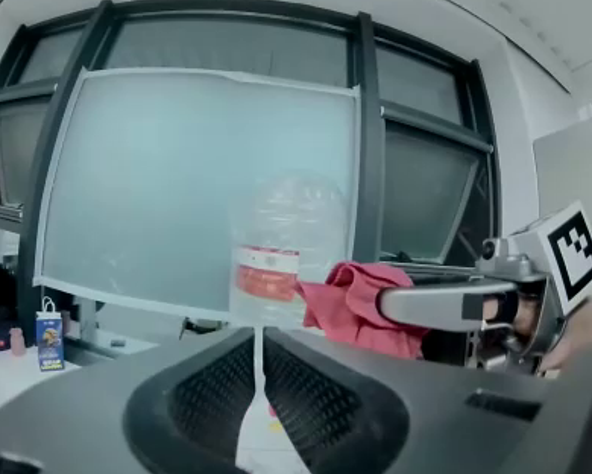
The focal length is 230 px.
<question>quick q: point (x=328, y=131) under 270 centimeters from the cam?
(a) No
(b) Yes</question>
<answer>(b) Yes</answer>
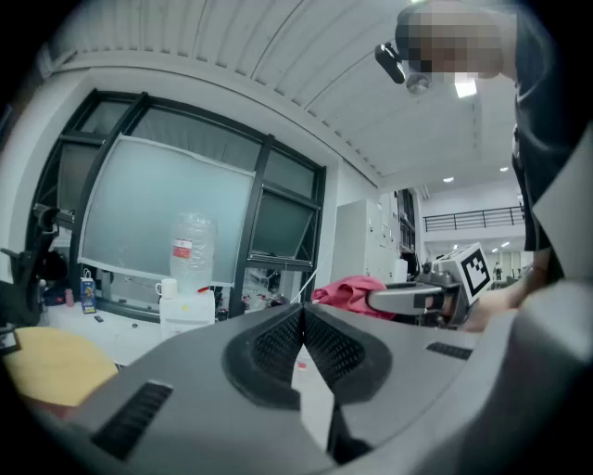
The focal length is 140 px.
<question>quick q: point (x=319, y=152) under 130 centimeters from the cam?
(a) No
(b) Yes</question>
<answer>(a) No</answer>
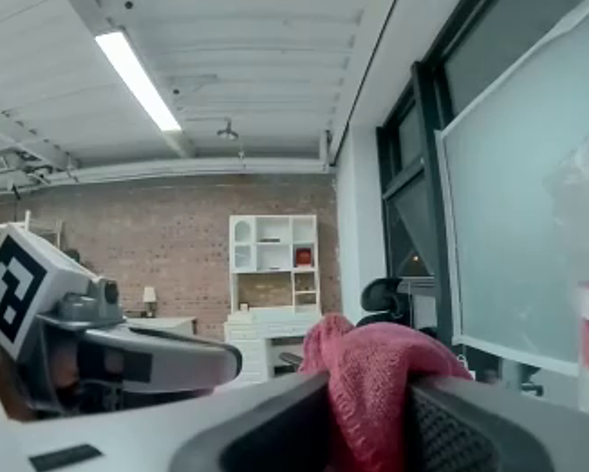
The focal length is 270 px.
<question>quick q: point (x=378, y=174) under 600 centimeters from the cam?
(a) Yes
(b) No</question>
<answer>(a) Yes</answer>
